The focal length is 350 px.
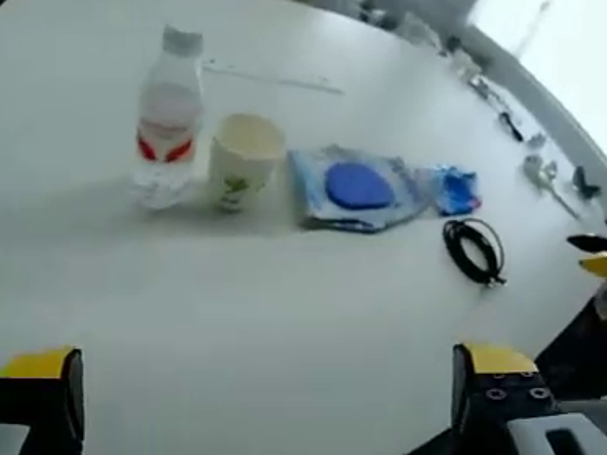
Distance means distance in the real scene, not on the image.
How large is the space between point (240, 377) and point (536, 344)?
44.9 cm

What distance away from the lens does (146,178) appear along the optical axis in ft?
0.915

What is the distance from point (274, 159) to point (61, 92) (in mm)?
315

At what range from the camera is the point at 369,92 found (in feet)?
2.264

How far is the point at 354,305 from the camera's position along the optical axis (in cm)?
33.9

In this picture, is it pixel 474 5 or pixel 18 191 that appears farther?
pixel 474 5

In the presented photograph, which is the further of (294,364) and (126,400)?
(294,364)

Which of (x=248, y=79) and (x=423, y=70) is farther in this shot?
(x=423, y=70)

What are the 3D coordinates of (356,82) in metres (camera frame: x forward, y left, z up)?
(0.696, -0.121, 0.308)

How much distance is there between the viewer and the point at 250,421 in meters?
0.232

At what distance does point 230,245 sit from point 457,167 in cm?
51.2

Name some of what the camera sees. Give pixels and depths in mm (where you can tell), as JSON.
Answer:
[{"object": "large white table", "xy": [190, 341], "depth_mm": 252}, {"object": "small blue packet", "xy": [454, 189], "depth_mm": 551}, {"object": "coiled black cable", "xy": [474, 248]}, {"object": "red label", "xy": [177, 150], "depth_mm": 259}, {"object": "cream paper cup", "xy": [245, 160], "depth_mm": 286}]

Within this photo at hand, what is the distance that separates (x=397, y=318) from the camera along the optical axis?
350 millimetres

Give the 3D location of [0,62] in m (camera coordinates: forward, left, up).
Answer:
(0.329, 0.453, 0.249)

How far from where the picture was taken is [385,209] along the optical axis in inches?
17.45

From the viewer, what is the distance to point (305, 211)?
366mm

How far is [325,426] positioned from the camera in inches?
9.94

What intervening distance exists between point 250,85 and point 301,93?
9.3 cm
